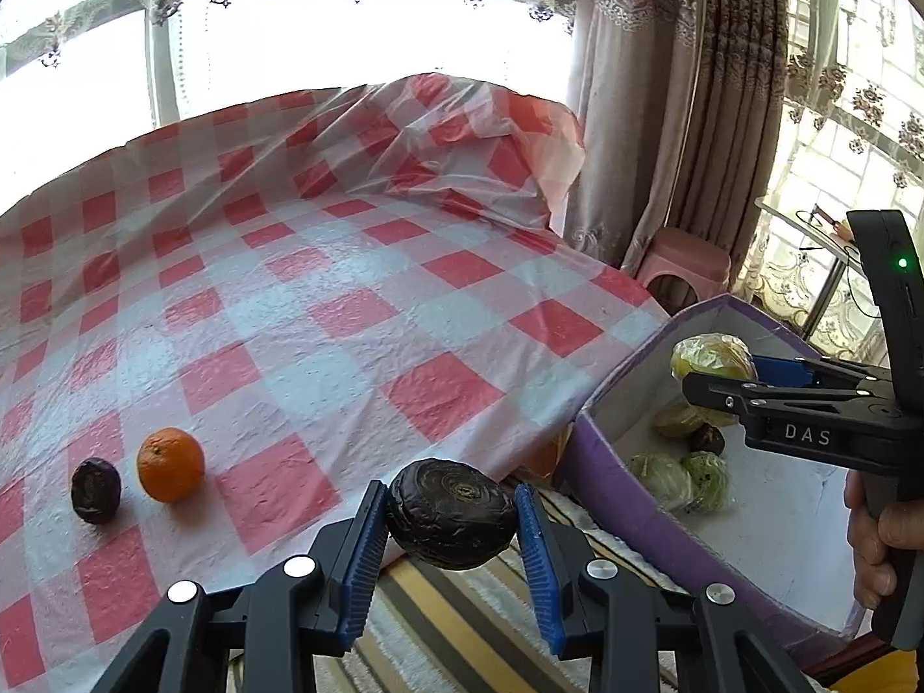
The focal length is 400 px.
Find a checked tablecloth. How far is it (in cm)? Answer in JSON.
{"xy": [323, 328], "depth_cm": 28.4}
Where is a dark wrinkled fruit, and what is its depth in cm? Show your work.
Position in the image: (449, 512)
Opposite edges: (389, 485), (509, 545)
Span in pixels = √((509 − 389)² + (545 − 485)²) = 134 px
Physical span ≈ 3.9 cm
Distance = focal length × physical span / span in pixels = 400 × 3.9 / 134 = 11.6 cm
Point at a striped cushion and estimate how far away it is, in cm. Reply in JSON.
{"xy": [453, 652], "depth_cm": 12.8}
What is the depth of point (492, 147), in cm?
38.6
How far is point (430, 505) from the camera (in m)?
0.108
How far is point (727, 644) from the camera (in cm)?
4.7
